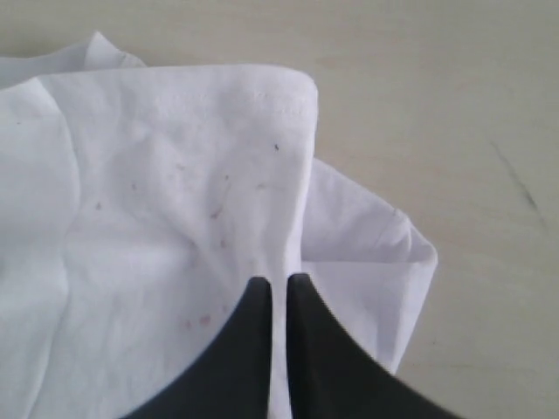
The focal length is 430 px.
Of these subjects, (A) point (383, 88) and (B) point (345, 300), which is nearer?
(B) point (345, 300)

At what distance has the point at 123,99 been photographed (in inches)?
7.47

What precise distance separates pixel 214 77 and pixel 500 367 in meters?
0.165

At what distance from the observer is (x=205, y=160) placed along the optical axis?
18.6 centimetres

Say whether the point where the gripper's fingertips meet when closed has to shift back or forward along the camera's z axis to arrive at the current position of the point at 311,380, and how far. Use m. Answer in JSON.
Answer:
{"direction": "back", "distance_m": 0.050}

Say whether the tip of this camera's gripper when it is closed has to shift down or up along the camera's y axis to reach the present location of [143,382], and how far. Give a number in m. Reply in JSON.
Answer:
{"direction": "down", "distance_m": 0.043}

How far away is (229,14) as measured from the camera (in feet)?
0.725

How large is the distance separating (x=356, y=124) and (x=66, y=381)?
0.167m

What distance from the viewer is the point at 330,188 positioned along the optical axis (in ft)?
0.611

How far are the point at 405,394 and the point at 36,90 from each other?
0.201 m

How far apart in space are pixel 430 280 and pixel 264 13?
0.492 ft

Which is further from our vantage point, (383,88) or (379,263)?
(383,88)

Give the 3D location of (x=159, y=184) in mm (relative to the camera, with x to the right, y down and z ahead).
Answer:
(-50, -3, 183)

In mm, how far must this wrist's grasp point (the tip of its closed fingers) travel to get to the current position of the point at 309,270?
62

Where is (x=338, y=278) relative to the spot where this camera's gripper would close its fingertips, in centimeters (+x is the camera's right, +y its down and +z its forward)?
(2.3, 0.2, 5.7)

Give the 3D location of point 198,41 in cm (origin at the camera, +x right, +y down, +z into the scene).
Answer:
(-4.0, -7.6, 22.0)

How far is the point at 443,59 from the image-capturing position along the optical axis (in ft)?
0.662

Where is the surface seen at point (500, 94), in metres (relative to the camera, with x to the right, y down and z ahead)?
(0.100, -0.043, 0.195)

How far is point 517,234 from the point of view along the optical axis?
18.1cm

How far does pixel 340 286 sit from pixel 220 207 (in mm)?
59

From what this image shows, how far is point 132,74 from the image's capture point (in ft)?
0.617

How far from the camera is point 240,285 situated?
0.172 m

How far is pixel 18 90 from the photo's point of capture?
19.7 cm

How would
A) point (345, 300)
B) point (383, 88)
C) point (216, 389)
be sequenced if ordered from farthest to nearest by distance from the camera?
point (383, 88)
point (345, 300)
point (216, 389)

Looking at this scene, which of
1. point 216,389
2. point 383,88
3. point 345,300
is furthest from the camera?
point 383,88

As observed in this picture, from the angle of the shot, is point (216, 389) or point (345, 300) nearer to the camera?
point (216, 389)

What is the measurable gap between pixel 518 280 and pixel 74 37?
24.2cm
